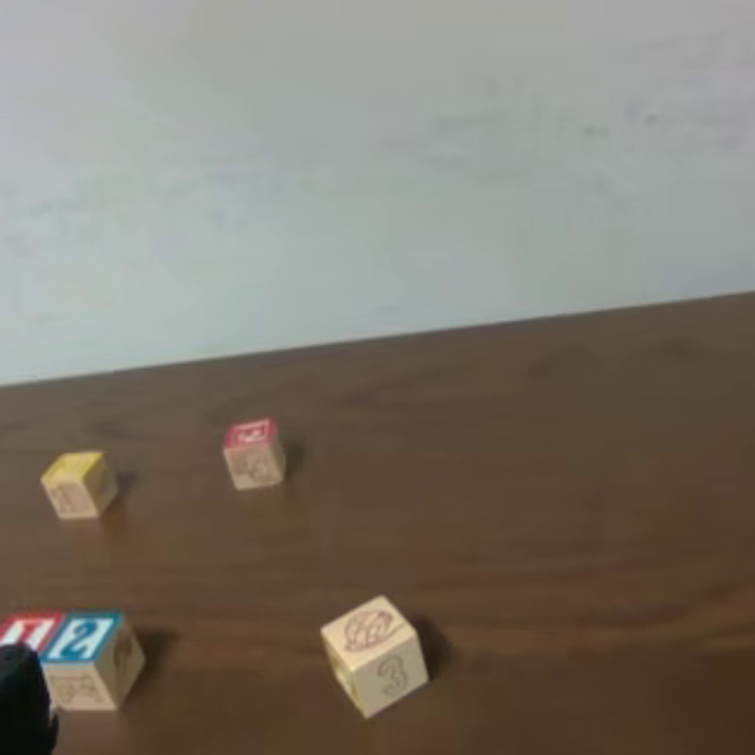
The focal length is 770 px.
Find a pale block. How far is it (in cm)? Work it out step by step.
Position in the image: (371, 638)
Edge pixels: (351, 611), (400, 697)
Apparent size = √((400 − 351)² + (697 − 611)²) = 99 px
Real size ≈ 3.9 cm
Depth = focal length × real size / apparent size = 770 × 3.9 / 99 = 30.3 cm
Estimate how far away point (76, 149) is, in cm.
60.9
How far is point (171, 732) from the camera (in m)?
0.318
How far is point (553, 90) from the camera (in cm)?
54.6
